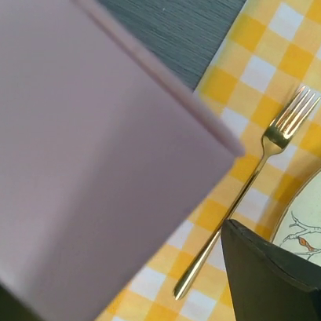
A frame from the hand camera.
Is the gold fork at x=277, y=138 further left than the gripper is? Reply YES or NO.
NO

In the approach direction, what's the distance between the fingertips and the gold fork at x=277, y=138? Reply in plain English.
The approach depth from the fingertips to the gold fork at x=277, y=138 is about 12.7 centimeters.

